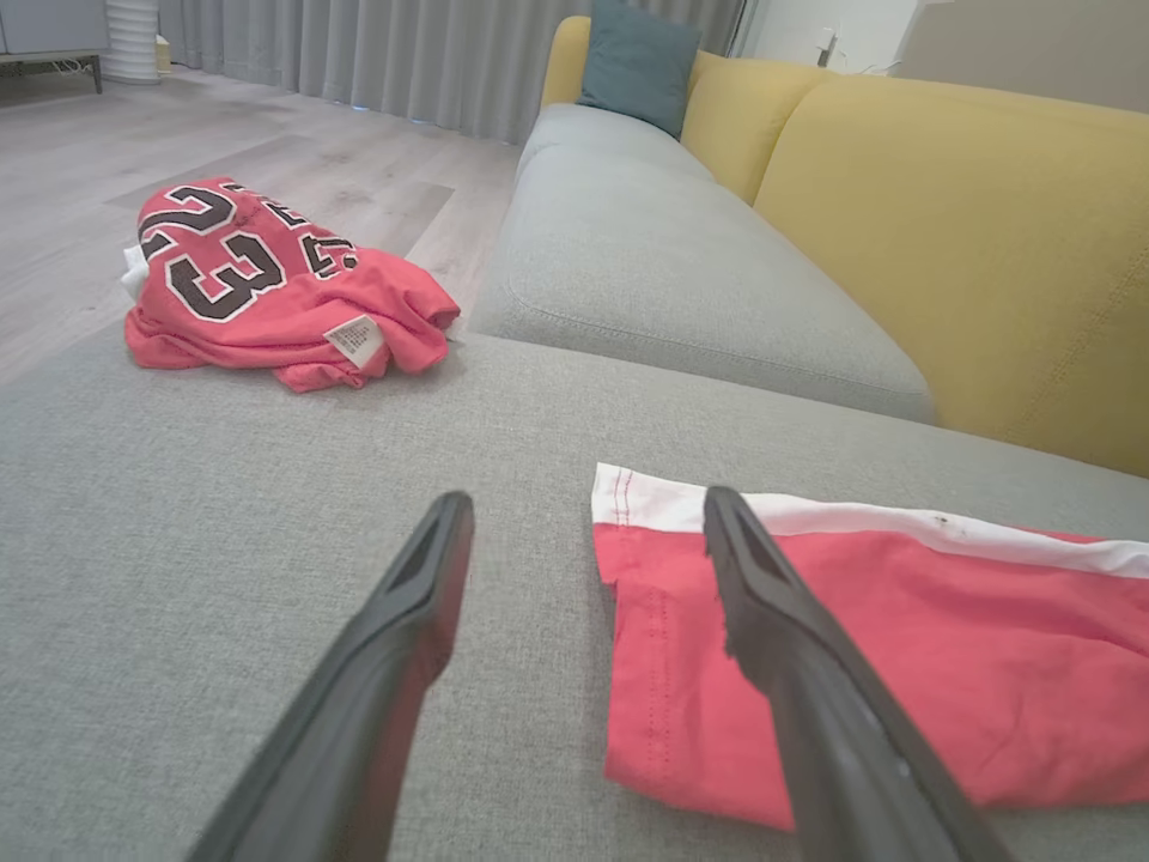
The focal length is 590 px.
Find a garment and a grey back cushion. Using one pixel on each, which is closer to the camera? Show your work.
Garment: pixel (263, 295), depth: about 36.1 cm
Grey back cushion: pixel (640, 55), depth: about 240.7 cm
Depths: 36.1 < 240.7
Closer to the camera: garment
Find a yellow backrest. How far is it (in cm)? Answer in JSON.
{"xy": [1093, 253], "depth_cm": 58.9}
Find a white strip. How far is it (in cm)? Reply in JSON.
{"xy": [636, 501], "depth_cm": 27.8}
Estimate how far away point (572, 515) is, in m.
0.286
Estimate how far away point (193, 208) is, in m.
0.345
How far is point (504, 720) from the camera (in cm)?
20.0
